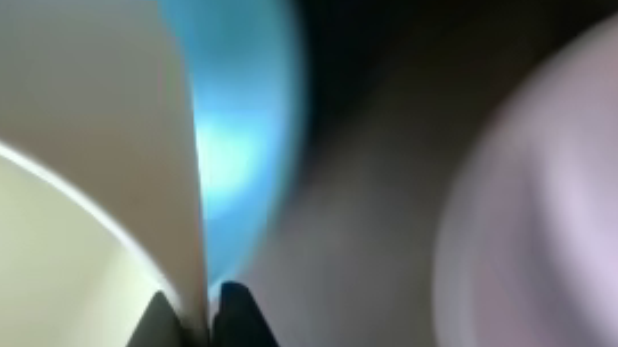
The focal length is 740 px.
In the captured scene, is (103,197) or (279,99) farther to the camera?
(279,99)

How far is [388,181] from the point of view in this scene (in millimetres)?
198

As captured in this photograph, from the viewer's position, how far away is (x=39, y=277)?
5.20 inches

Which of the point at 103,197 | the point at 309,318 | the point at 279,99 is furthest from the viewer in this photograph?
the point at 309,318

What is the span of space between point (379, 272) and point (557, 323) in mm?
43

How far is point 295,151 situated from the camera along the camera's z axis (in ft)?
0.664

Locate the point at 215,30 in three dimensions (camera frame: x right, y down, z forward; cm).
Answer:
(-2.4, -3.7, 18.8)

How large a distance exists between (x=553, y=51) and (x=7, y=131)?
14.3 cm

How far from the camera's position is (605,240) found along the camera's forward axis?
7.37 inches

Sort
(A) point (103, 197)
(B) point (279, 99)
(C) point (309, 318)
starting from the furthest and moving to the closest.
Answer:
1. (C) point (309, 318)
2. (B) point (279, 99)
3. (A) point (103, 197)

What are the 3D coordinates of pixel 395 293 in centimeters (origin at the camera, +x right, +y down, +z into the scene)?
(2.2, 3.0, 20.4)

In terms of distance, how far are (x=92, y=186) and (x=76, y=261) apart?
0.063 metres

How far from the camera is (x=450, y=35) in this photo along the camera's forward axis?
0.616 ft

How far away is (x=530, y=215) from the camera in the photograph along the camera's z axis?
190 mm

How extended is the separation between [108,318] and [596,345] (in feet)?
0.391

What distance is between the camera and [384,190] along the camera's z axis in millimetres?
199

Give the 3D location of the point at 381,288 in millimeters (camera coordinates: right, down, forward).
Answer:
(18, 29, 205)

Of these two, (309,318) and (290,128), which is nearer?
(290,128)

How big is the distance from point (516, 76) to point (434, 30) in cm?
2.2

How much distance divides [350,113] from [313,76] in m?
0.013

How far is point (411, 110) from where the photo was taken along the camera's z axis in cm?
19.3

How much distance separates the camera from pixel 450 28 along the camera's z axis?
18.7cm

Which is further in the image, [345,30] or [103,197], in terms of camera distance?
[345,30]
